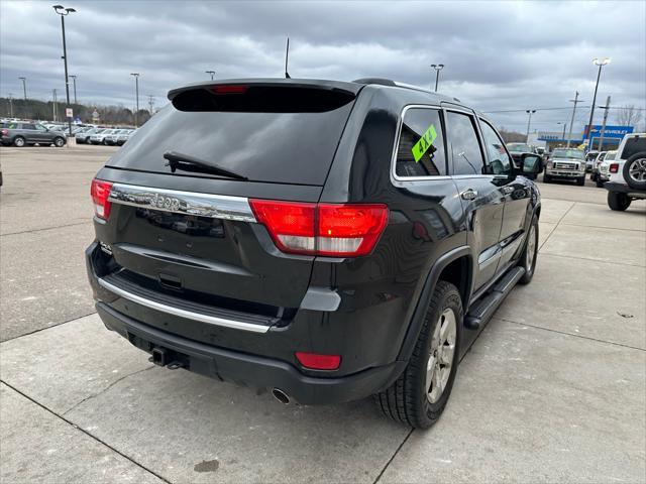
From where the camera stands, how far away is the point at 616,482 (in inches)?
90.7

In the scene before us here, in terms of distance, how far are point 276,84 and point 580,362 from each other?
2.93 meters

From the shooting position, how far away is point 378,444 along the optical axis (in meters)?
2.55

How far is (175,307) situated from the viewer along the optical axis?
2.26m

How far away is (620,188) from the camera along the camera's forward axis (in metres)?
12.0

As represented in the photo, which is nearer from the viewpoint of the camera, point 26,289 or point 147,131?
point 147,131

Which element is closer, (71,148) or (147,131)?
(147,131)

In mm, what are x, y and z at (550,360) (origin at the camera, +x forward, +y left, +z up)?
(3586, -1665, -868)

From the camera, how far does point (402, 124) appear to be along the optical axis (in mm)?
2354

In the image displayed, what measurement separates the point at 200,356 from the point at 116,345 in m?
1.68

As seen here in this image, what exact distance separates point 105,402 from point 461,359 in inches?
93.5

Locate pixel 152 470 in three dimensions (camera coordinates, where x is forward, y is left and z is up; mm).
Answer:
(2311, 802, -1078)

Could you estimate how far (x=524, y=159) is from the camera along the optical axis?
4.64 metres

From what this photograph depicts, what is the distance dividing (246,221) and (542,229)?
8.58 m

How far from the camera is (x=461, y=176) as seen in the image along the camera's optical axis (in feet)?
9.72

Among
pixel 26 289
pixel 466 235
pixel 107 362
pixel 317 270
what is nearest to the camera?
pixel 317 270

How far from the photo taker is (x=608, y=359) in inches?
142

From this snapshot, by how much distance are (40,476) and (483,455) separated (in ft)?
6.96

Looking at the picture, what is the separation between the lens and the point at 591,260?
6773 millimetres

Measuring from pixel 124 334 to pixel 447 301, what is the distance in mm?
1720

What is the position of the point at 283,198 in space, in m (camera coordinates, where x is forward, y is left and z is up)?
(1.97, 0.16, 0.18)

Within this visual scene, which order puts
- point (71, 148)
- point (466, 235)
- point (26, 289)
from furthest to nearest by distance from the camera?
1. point (71, 148)
2. point (26, 289)
3. point (466, 235)

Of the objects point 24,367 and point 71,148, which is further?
point 71,148
